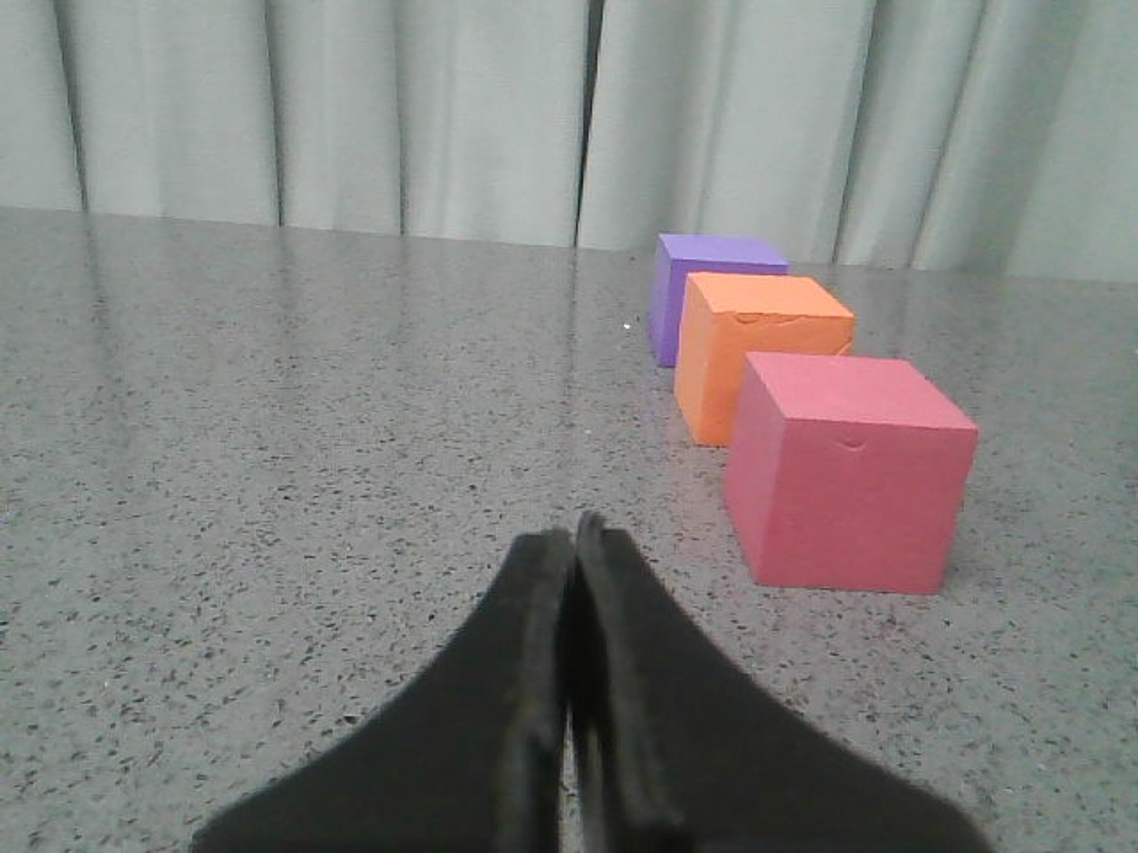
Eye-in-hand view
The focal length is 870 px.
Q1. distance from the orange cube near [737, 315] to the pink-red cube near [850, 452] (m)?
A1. That's roughly 0.105m.

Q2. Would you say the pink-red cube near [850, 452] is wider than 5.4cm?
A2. yes

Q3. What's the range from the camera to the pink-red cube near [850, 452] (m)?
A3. I'd estimate 0.268m.

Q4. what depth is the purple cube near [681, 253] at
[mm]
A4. It's about 456mm away.

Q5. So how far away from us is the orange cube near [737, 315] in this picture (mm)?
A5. 359mm or so.

